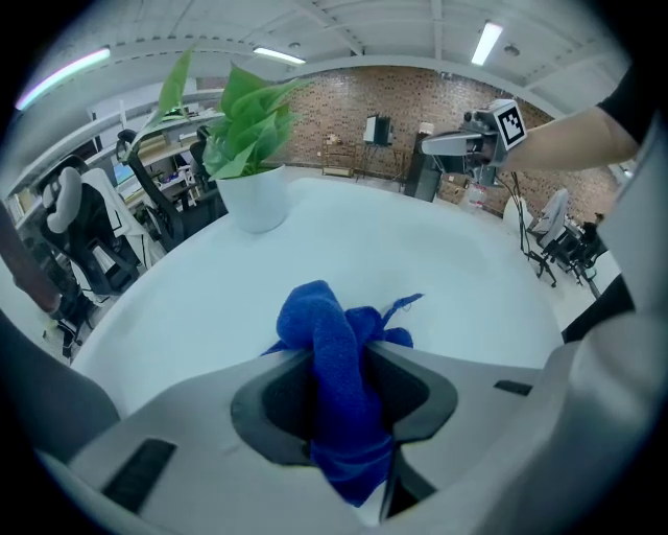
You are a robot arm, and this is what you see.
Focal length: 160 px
Prompt: How far into the scene is point (330, 149), counting from the camera? No need to be exact.
Response: 11 ft from the camera.

Prompt: What's the camera's distance to point (396, 148)? No need to be exact.
Response: Point (396, 148) sits about 9 ft away.

Prompt: If you measured from the camera, would the white pot located at (253, 198) or point (410, 126) be closer?
Response: The white pot located at (253, 198), it seems.

Prompt: How far into the scene is point (341, 133), counting from the camera? No need to be exact.
Response: Close to 10 ft.

Prompt: For this image, is the camera closer to point (422, 250) or not, when compared with point (370, 157)? (yes/no)
Response: Yes.

Prompt: what's the real distance point (341, 133) to the white pot located at (253, 198)
No need to be exact.
Response: Looks like 13 ft.

Prompt: Distance from point (410, 126) to point (370, 157)? No need to be exact.
Response: Just about 3 ft.

Prompt: how far is point (422, 250) from point (330, 149) in real life
No need to be exact.
Response: Around 13 ft, point to point.

